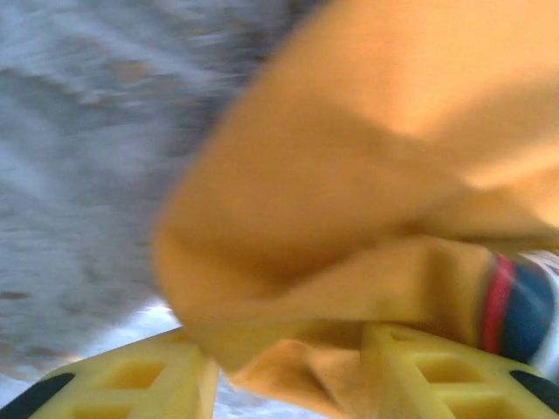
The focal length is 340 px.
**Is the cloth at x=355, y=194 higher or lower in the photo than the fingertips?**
higher

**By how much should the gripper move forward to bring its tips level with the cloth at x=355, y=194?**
0.018 m

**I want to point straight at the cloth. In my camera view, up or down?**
up

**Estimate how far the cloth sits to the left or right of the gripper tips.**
0.018 m right

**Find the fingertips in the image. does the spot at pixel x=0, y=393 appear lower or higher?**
lower

